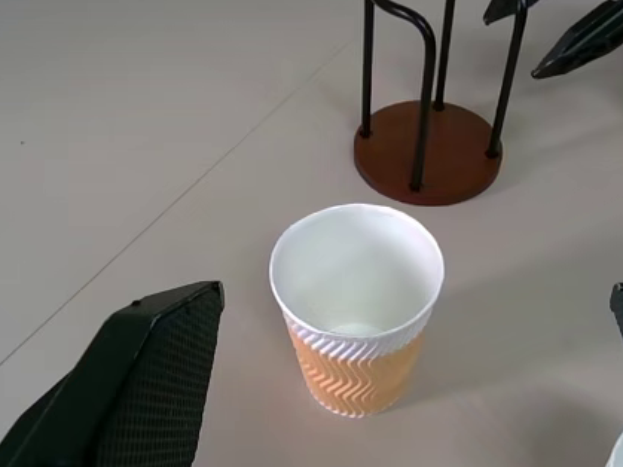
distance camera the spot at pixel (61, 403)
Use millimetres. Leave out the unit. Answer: 65
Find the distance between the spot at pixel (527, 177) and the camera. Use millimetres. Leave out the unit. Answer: 391
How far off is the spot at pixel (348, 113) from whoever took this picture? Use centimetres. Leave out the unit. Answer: 45
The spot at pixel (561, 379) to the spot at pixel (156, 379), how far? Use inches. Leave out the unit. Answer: 11
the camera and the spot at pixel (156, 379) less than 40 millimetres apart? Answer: No
